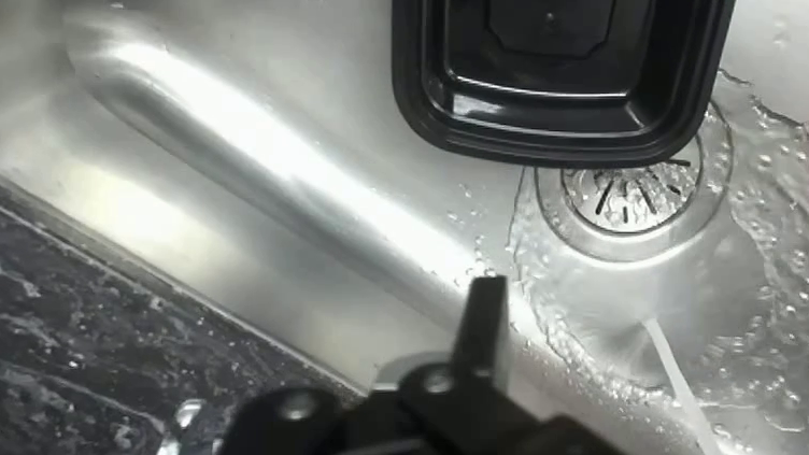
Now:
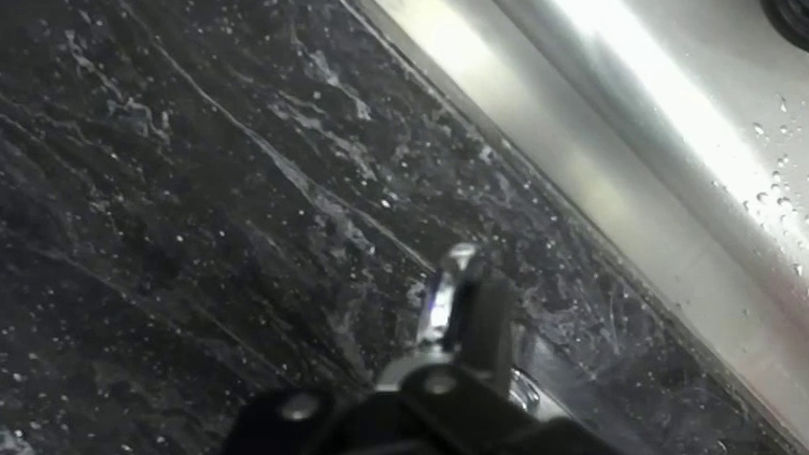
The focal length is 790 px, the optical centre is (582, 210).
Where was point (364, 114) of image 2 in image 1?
[33, 292]
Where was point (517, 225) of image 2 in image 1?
[201, 356]
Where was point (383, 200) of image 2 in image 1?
[71, 362]
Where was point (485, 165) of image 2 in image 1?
[158, 312]
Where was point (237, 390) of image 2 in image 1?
out of view
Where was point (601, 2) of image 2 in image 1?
[282, 138]
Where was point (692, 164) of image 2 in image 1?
[398, 258]
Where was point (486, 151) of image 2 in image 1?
[156, 301]
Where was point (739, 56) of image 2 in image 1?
[419, 160]
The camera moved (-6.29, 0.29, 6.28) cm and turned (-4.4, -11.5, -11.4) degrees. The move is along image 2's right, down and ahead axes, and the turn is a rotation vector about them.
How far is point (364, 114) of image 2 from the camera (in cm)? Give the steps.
Same point in image 1: (33, 292)
Lens distortion: small
With the camera's turn undone = (33, 292) rotated by (4.4, 11.5, 11.4) degrees = (242, 142)
Parallax in x = 242 - 364 = -122 px
Pixels from centre = 242 - 582 = -340 px
Depth = (focal length × move right - pixels from centre × move ahead) / parallax = (790 × (-6.29) - (-340) × 6.28) / (-122) = (-4969.1 - (-2135.2)) / (-122) = -2833.9 / (-122) = 23.2 cm
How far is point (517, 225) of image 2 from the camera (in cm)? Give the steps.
Same point in image 1: (201, 356)
Lens distortion: small
With the camera's turn undone = (201, 356) rotated by (4.4, 11.5, 11.4) degrees = (369, 229)
Parallax in x = 369 - 517 = -148 px
Pixels from centre = 369 - 582 = -213 px
Depth = (focal length × move right - pixels from centre × move ahead) / parallax = (790 × (-6.29) - (-213) × 6.28) / (-148) = (-4969.1 - (-1337.64)) / (-148) = -3631.46 / (-148) = 24.5 cm
